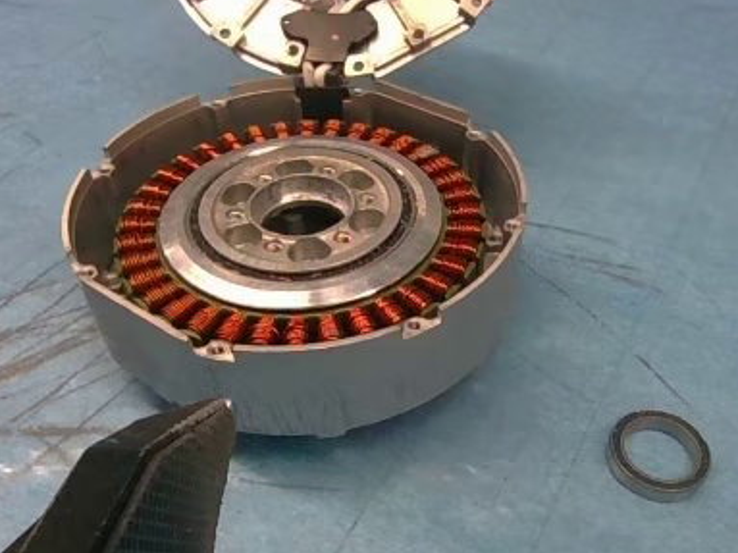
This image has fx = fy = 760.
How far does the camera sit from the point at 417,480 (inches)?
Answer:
The z-distance from the camera to the point at 417,480 is 6.0 in.
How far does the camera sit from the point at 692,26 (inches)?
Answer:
The z-distance from the camera to the point at 692,26 is 11.7 in.
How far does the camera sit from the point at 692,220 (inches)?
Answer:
The z-distance from the camera to the point at 692,220 is 8.3 in.
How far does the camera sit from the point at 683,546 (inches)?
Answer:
The z-distance from the camera to the point at 683,546 is 5.5 in.
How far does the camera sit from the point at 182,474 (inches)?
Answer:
The z-distance from the camera to the point at 182,474 is 3.3 in.
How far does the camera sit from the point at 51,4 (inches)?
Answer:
The z-distance from the camera to the point at 51,4 is 12.5 in.
